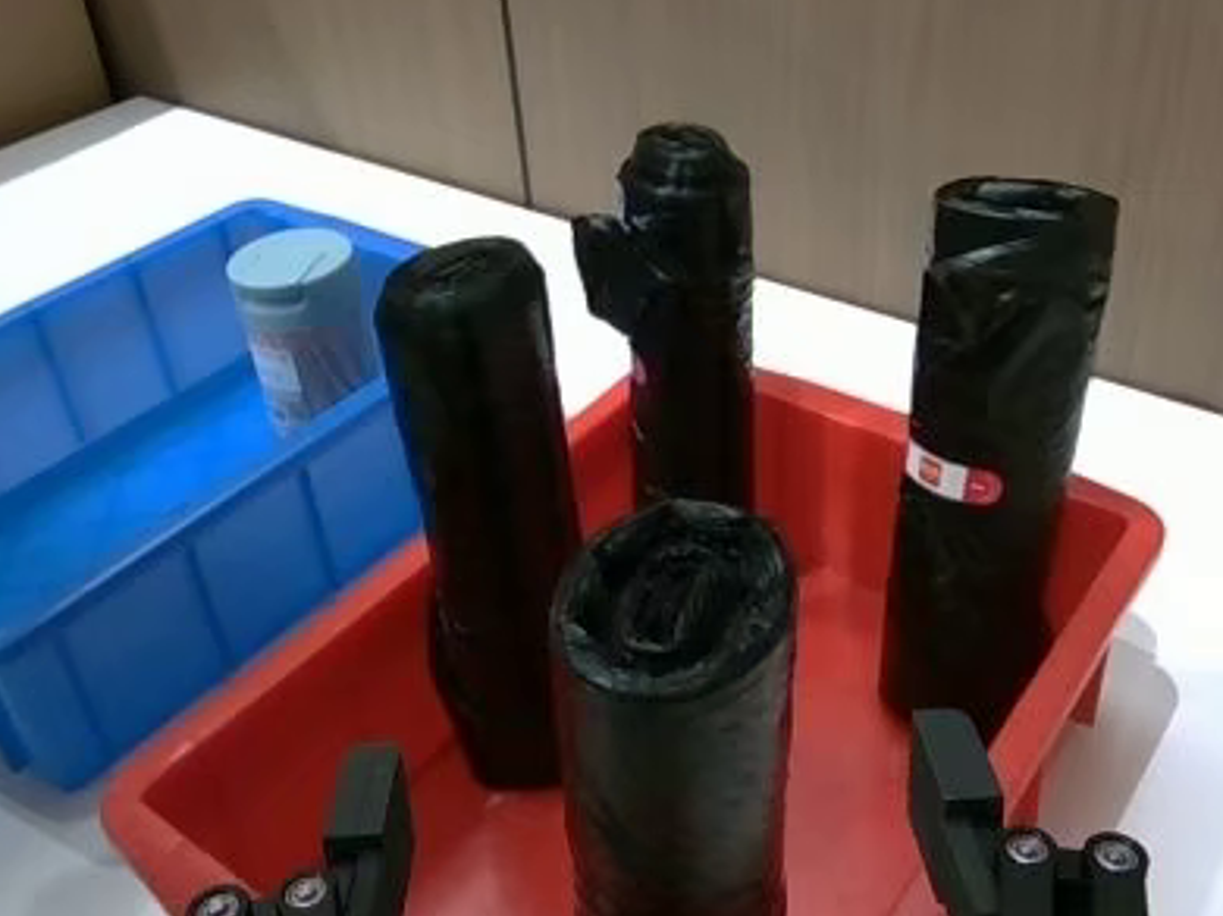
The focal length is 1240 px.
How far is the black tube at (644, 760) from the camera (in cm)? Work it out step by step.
Real size ≈ 3.7 cm
Opposite edges: (562, 760), (785, 760)
Size in pixels = 785 - 562 = 223 px
Distance = focal length * real size / size in pixels = 1240 * 3.7 / 223 = 20.6 cm
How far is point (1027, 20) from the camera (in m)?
0.475
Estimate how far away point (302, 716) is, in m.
0.325
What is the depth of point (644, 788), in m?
0.198
